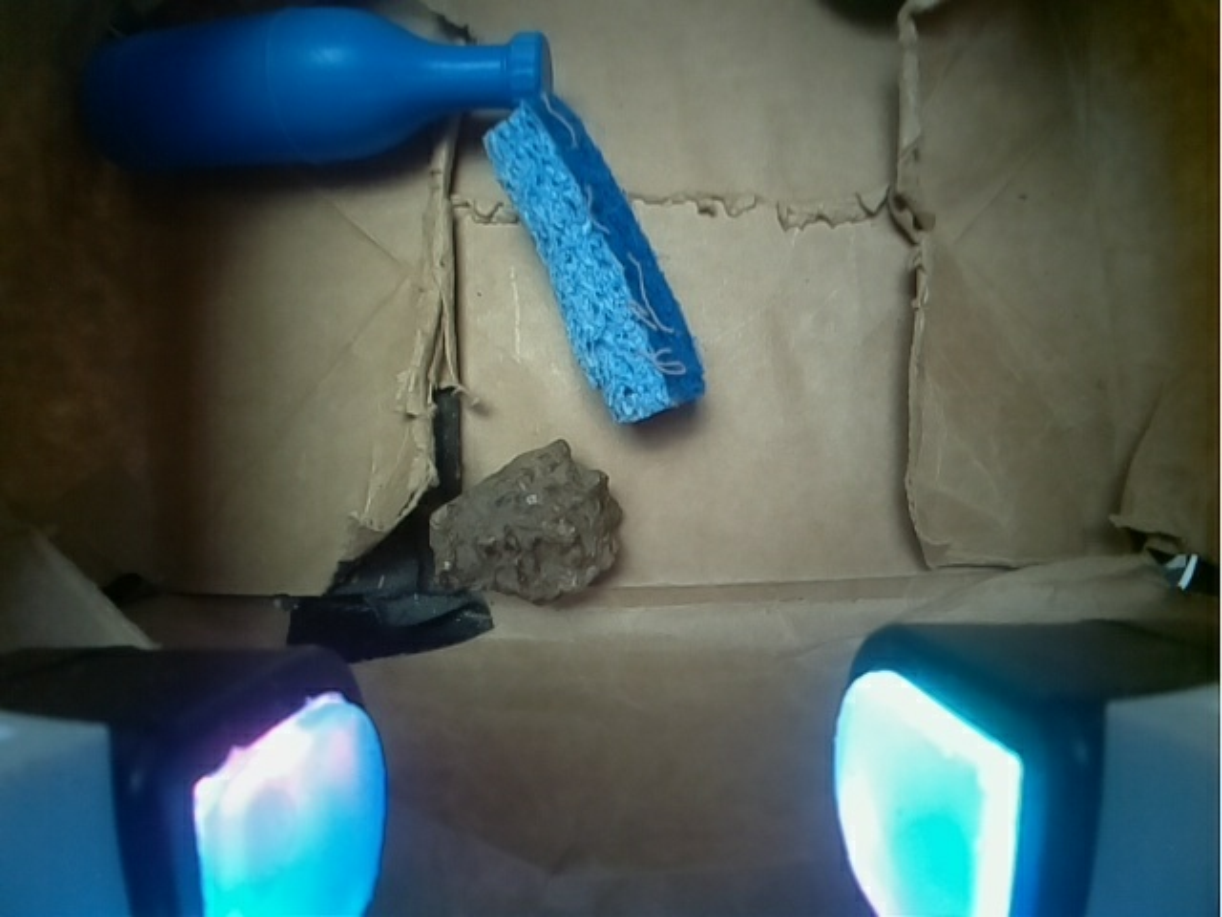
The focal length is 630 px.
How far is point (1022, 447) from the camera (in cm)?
13.8
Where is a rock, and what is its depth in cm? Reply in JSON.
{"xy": [529, 522], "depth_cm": 12.7}
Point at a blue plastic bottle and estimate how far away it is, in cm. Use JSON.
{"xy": [287, 85], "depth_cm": 13.0}
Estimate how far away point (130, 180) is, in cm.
15.8
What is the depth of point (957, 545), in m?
0.138
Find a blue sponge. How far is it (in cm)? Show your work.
Position in the image: (598, 266)
Endpoints: (525, 100), (664, 412)
Size in pixels = sqrt((664 - 525)^2 + (412 - 100)^2) = 342 px
True size ≈ 6.9 cm
Distance = focal length * true size / size in pixels = 630 * 6.9 / 342 = 12.7 cm
